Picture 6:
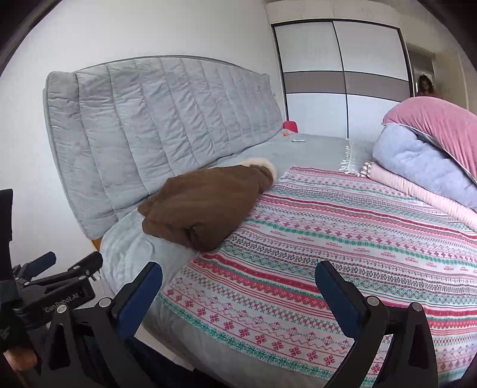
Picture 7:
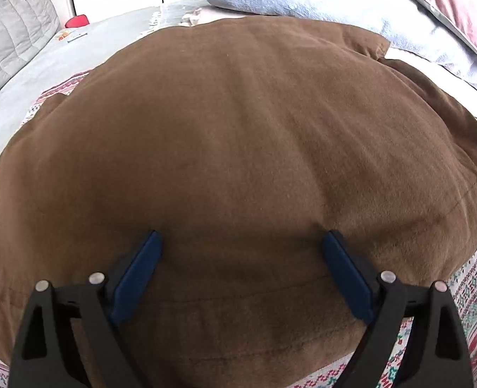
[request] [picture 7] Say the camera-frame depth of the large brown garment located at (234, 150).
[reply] ~125 mm.
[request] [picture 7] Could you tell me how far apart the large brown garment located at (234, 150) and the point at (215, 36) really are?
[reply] ~171 mm.
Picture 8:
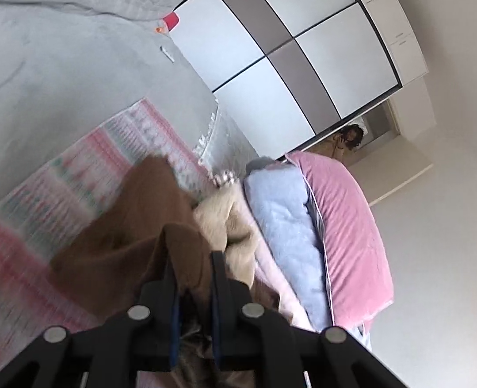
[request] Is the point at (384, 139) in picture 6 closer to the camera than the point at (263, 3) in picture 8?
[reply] Yes.
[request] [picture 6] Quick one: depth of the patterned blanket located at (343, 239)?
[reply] ~386 mm.
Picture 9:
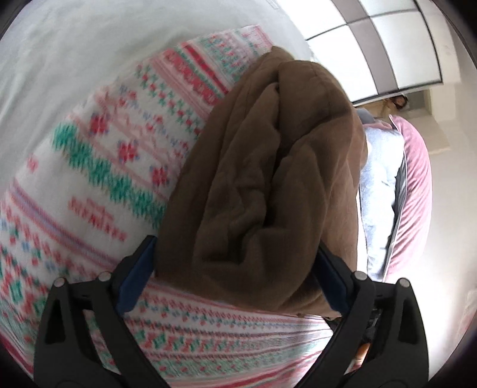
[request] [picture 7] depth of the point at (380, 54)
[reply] ~239 mm.
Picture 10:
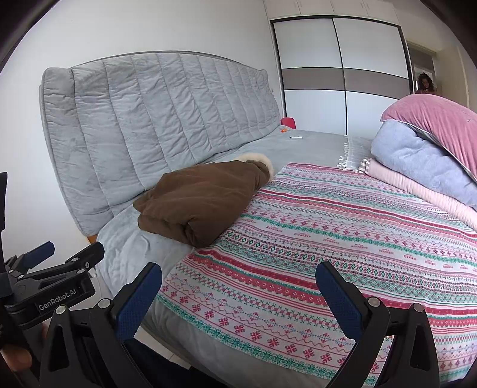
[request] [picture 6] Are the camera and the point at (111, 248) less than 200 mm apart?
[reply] No.
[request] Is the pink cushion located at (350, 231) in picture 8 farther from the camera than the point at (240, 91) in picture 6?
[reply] No.
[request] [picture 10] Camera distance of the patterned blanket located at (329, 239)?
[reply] ~373 mm.
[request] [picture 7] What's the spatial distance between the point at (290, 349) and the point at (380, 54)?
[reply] ~389 mm.
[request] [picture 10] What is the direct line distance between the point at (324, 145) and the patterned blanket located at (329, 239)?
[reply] ~868 mm.
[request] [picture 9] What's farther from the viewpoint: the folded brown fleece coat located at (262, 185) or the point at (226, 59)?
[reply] The point at (226, 59).
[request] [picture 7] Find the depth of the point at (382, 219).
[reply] ~105 mm.
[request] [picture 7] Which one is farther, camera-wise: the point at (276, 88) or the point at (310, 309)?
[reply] The point at (276, 88).
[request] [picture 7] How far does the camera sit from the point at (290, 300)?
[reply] ~91 mm.
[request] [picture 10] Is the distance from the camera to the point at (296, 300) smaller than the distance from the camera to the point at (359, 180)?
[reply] Yes.
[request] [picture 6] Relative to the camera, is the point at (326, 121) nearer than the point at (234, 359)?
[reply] No.
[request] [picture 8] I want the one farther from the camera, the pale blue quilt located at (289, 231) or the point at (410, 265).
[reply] The point at (410, 265).
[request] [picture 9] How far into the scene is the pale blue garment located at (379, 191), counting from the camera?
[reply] ~446 mm.
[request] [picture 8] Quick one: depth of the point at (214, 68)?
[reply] ~2115 mm.
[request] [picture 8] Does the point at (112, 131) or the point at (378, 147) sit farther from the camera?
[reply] The point at (378, 147).
